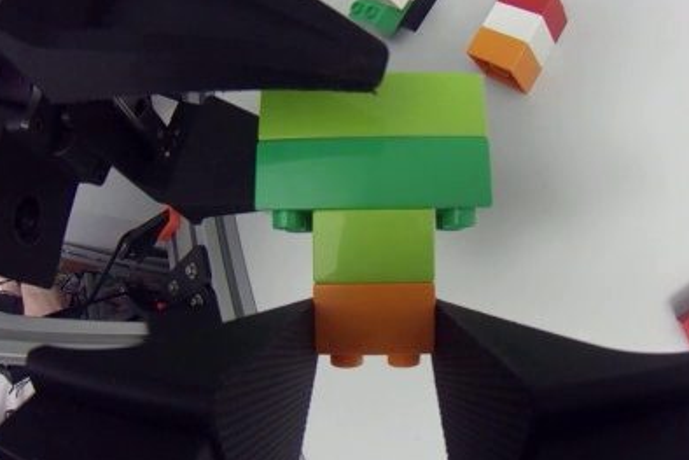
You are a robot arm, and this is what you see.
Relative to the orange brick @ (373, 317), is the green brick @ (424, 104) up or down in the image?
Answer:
up
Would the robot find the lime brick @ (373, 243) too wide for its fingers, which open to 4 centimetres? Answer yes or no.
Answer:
no
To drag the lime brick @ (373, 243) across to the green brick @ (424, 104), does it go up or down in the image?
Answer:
up
